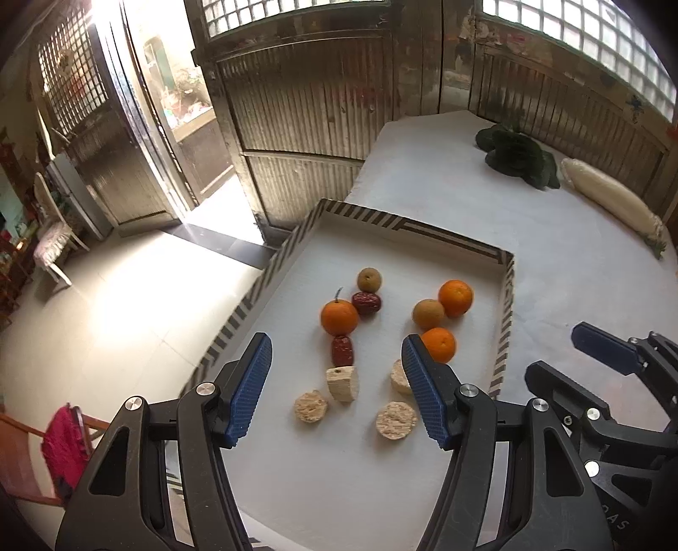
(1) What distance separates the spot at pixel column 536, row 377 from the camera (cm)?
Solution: 9.4 cm
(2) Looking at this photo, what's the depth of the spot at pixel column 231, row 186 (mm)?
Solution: 1854 mm
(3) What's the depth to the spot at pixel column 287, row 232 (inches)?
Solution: 51.1 in
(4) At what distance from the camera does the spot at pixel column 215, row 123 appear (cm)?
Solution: 158.1 cm
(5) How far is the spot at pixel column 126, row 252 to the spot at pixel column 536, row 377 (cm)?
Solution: 231.8 cm
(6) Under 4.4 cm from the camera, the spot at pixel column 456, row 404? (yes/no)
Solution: No
